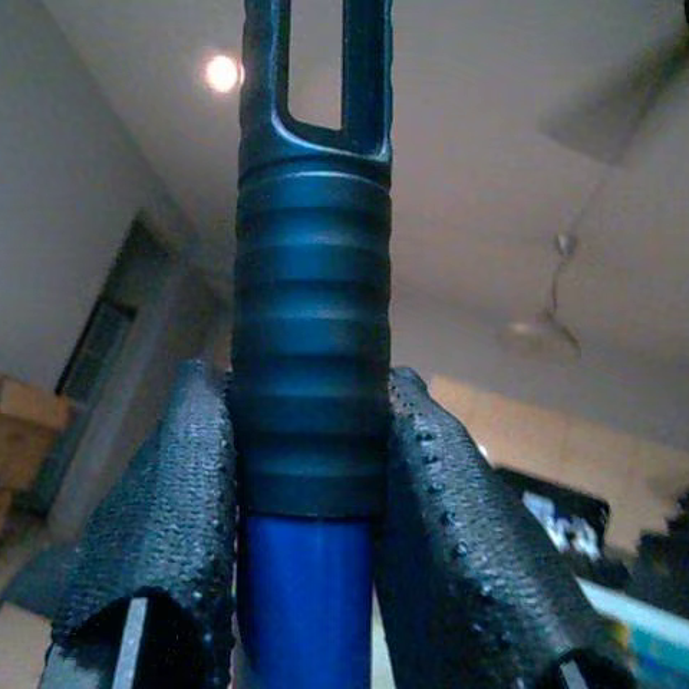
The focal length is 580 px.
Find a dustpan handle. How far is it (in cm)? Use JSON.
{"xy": [312, 388], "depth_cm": 7.8}
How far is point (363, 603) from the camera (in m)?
0.079
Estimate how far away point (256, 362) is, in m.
0.082
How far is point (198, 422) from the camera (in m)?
0.081
